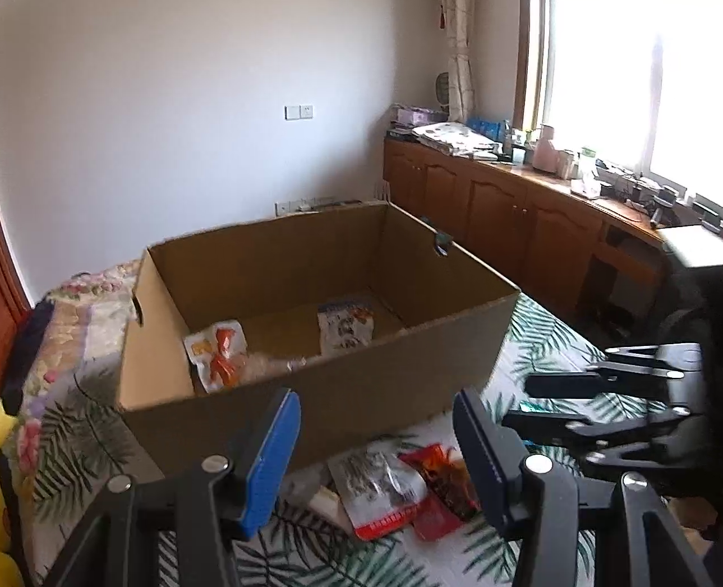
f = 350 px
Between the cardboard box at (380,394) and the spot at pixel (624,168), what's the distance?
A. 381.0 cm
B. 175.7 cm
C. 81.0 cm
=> B
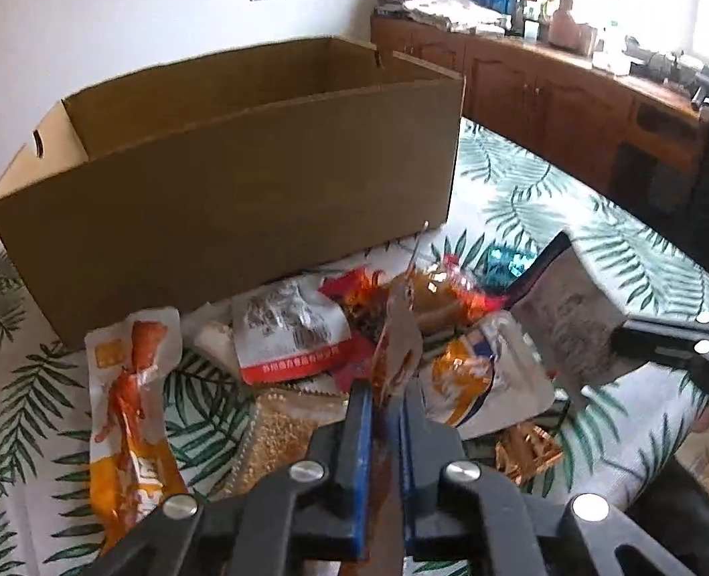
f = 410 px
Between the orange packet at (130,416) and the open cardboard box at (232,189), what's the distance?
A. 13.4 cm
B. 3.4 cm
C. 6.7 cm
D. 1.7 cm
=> A
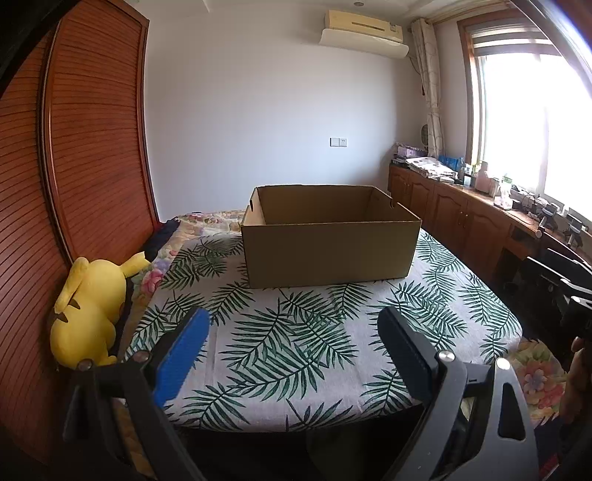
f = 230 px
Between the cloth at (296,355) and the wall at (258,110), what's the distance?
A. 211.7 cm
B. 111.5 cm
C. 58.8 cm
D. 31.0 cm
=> A
